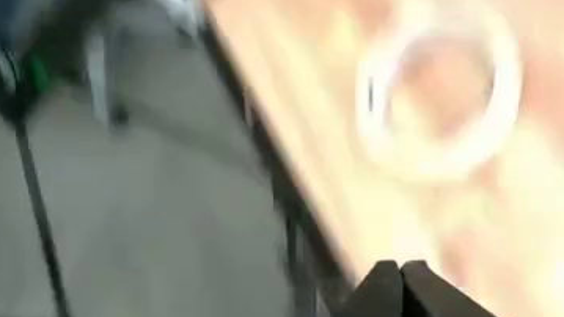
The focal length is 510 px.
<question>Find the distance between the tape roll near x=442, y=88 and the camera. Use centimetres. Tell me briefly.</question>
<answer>30.4 cm or so.</answer>
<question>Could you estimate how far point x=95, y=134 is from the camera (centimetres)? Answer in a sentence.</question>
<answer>The depth is 199.4 cm.</answer>
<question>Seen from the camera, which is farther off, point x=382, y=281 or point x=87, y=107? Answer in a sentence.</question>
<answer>That would be point x=87, y=107.</answer>
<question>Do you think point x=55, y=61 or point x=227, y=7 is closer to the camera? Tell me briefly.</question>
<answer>Point x=227, y=7.</answer>
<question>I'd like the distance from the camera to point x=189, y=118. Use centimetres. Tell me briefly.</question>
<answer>Maybe 168.3 cm.</answer>
